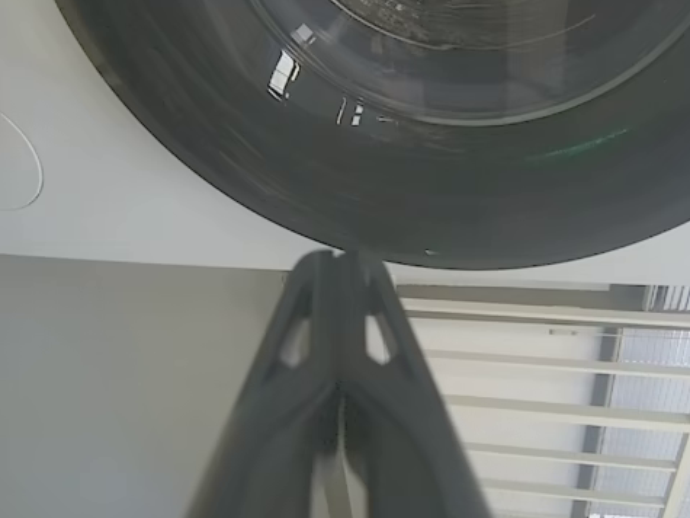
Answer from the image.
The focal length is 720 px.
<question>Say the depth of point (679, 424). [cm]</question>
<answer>Roughly 147 centimetres.</answer>
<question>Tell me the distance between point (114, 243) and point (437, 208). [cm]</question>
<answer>Somewhere around 27 centimetres.</answer>
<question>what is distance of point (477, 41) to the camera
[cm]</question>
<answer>That's 43 centimetres.</answer>
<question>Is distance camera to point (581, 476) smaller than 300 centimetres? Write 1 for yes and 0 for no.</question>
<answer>1</answer>
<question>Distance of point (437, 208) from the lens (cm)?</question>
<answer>Roughly 44 centimetres.</answer>
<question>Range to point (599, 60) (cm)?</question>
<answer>The camera is 41 centimetres from point (599, 60).</answer>
